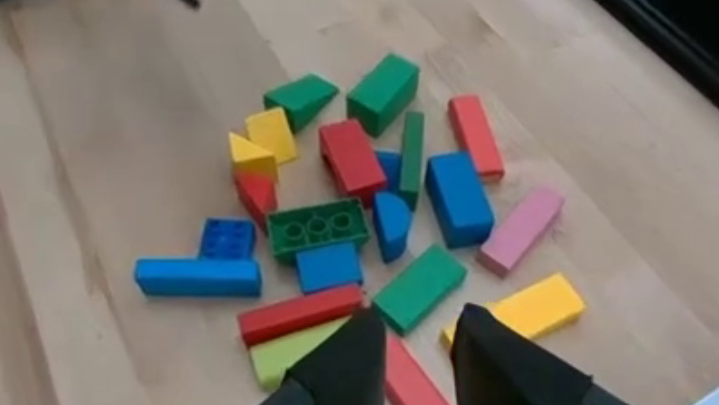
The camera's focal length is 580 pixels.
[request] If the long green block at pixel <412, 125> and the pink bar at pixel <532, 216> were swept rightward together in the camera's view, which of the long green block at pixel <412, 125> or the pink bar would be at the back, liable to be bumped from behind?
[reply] The long green block
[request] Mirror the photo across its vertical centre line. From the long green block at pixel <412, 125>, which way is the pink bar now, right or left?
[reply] Left
